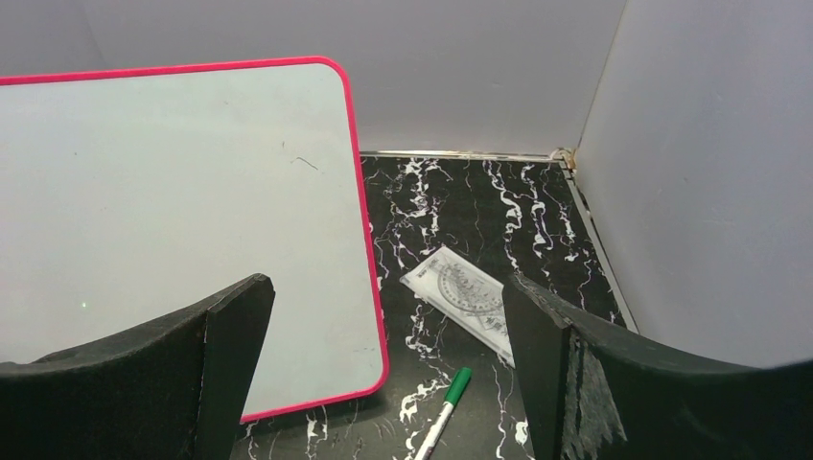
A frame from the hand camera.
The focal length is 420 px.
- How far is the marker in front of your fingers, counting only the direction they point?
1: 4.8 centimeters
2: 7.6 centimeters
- 2
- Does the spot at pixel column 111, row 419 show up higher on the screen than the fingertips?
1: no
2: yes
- 1
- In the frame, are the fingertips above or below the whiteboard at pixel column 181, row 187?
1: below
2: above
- 1
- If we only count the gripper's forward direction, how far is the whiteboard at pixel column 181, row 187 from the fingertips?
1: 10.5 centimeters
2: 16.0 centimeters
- 2
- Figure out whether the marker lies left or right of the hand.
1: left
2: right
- 2
